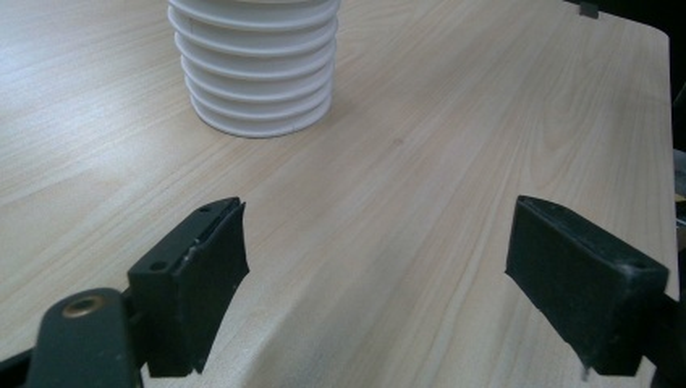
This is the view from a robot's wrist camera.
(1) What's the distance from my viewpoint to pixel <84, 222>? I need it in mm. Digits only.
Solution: 151
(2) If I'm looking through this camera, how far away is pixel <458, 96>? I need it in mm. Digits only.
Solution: 255
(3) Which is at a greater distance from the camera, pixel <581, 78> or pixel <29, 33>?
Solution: pixel <581, 78>
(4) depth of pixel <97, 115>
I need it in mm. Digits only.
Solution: 196
